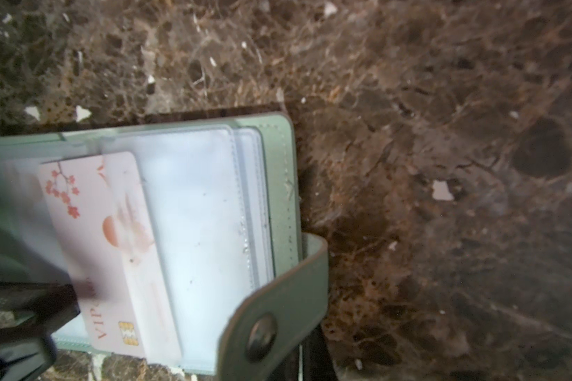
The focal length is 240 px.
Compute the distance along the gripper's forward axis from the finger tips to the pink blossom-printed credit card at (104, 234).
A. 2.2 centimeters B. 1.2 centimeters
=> A
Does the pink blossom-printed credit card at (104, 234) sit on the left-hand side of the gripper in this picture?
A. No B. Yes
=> B
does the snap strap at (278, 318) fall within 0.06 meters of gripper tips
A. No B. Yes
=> B
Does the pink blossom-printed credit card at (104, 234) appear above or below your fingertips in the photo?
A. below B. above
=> B
